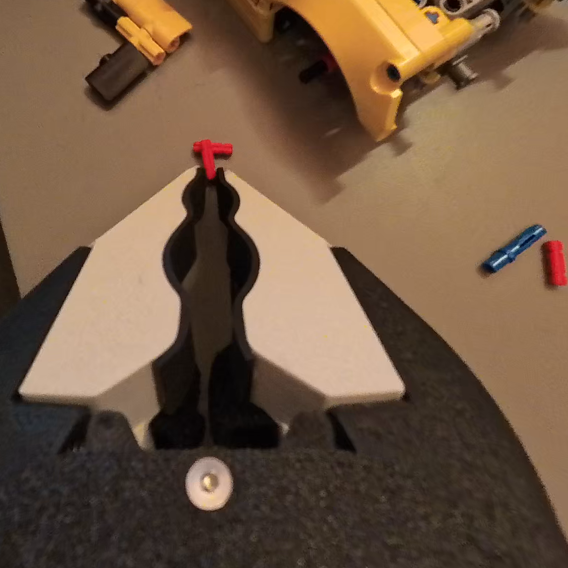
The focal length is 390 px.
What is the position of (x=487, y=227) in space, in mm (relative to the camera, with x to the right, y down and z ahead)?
(72, -24, 158)

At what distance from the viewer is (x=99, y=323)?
0.074 meters

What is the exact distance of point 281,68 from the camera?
15.1 cm

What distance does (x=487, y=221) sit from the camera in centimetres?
15.8

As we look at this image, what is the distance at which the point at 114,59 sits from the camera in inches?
5.33

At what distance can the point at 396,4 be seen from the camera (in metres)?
0.106

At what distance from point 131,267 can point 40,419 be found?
0.036 meters

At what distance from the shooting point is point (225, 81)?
148 mm

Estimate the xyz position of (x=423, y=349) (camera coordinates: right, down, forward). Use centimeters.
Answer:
(2.4, 1.0, 8.0)

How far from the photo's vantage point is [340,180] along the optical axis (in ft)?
0.502

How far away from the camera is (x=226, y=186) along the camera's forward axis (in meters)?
0.116

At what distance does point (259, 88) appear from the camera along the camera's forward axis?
0.150 m

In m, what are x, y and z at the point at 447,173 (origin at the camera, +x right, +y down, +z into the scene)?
(0.060, -0.045, 0.157)
